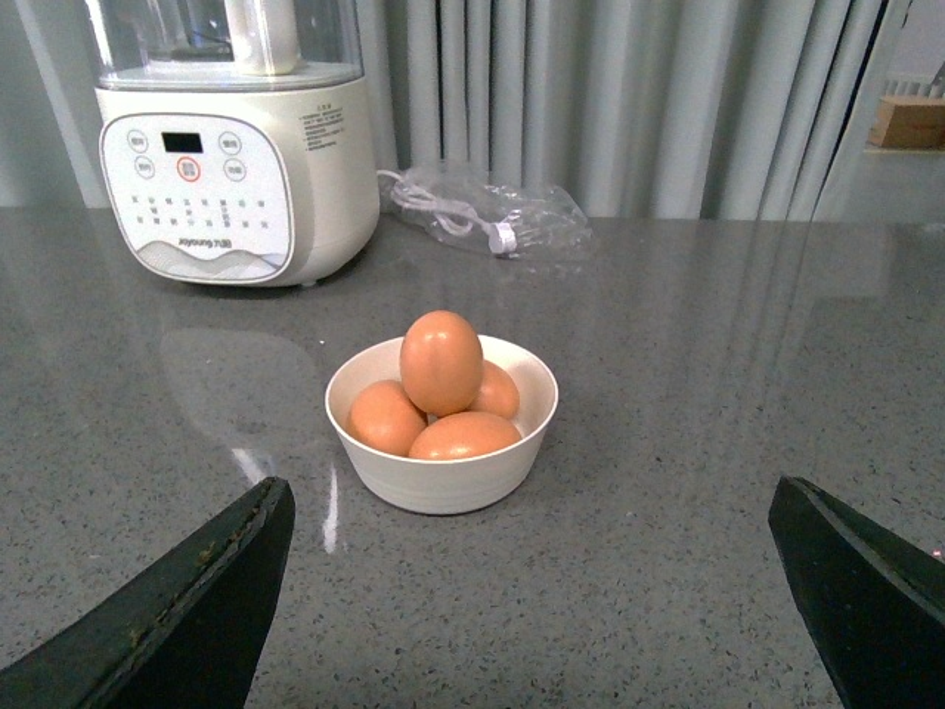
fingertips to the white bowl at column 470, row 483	17.3 centimetres
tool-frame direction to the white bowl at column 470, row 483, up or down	down
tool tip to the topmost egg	18.6 centimetres
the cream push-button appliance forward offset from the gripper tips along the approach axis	37.4 centimetres
